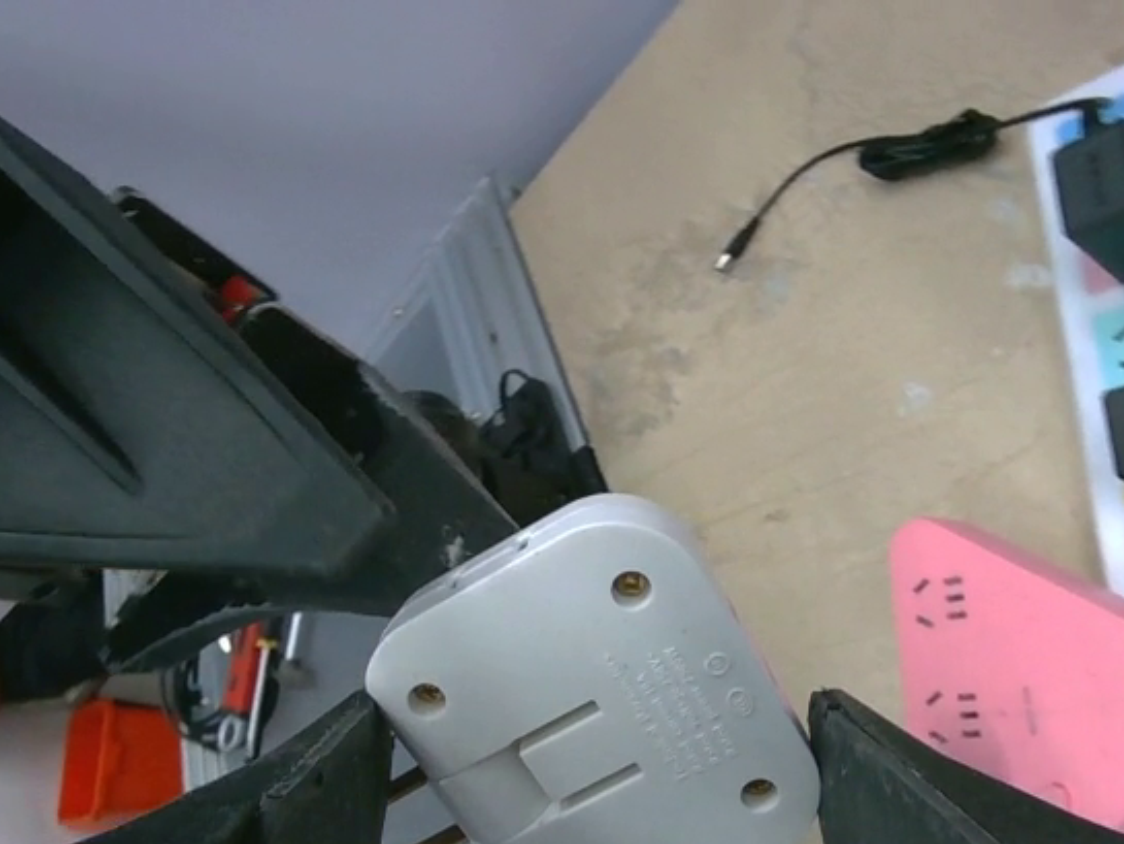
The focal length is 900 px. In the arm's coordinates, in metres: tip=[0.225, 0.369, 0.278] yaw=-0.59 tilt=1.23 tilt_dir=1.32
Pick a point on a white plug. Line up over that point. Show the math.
White plug: pixel (568, 679)
Where the gripper would land: (1046, 711)
Offset right in the picture ≈ 0.018 m, after correcting for the viewing angle (in raw pixels, the point is left of the landing spot)
Offset up in the picture ≈ -0.005 m, after correcting for the viewing angle (in raw pixels, the point is above the landing spot)
Picture right, in the arm's axes = (cos(yaw), sin(yaw)) = (cos(-0.59), sin(-0.59)) = (0.831, -0.556)
Picture up, in the arm's axes = (-sin(yaw), cos(yaw)) = (0.556, 0.831)
Move = offset right × picture right + offset up × picture up = 0.018 × (0.831, -0.556) + (-0.005) × (0.556, 0.831) = (0.012, -0.014) m
New position = tip + move = (0.225, 0.369) + (0.012, -0.014) = (0.237, 0.355) m
Distance to move = √(0.012² + (-0.014)²) = 0.018 m
Lined up before moving (within 0.02 m)? 0.018 < 0.02, so yes
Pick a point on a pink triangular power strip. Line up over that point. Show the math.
Pink triangular power strip: pixel (1092, 702)
Where the gripper would land: (1046, 711)
Offset right in the picture ≈ 0.016 m
Offset up in the picture ≈ 0.002 m
Picture right, in the arm's axes = (cos(yaw), sin(yaw)) = (cos(-0.59), sin(-0.59)) = (0.831, -0.556)
Picture up, in the arm's axes = (-sin(yaw), cos(yaw)) = (0.556, 0.831)
Move = offset right × picture right + offset up × picture up = 0.016 × (0.831, -0.556) + 0.002 × (0.556, 0.831) = (0.014, -0.007) m
New position = tip + move = (0.225, 0.369) + (0.014, -0.007) = (0.239, 0.362) m
Distance to move = √(0.014² + (-0.007)²) = 0.016 m
Lined up before moving (within 0.02 m)? 0.016 < 0.02, so yes
